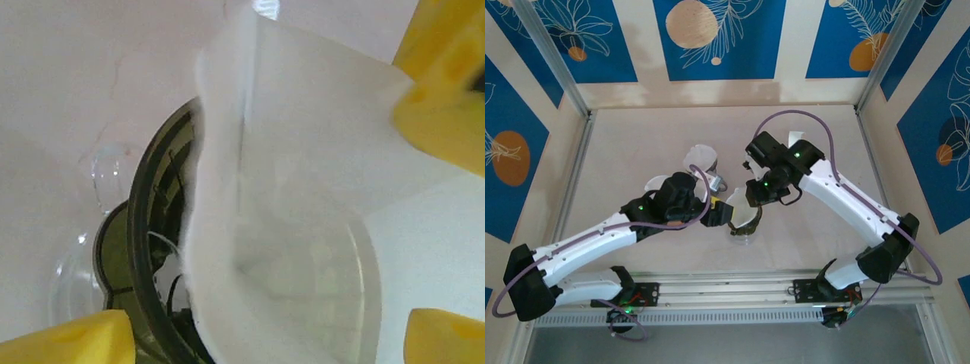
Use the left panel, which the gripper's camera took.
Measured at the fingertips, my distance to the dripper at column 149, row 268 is 0.040 m.
